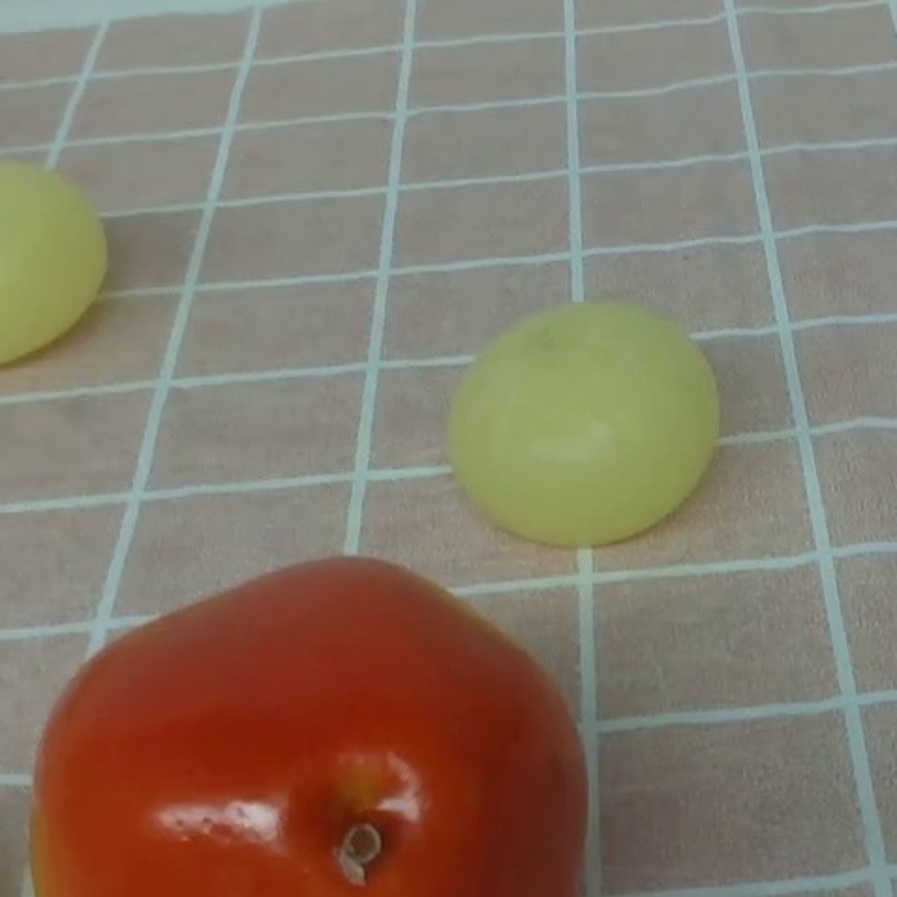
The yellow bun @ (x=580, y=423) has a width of 5.3 cm.
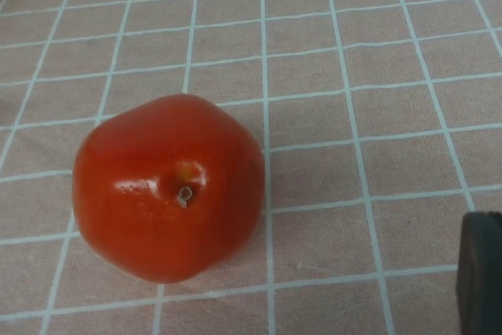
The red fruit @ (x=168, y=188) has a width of 7.7 cm.
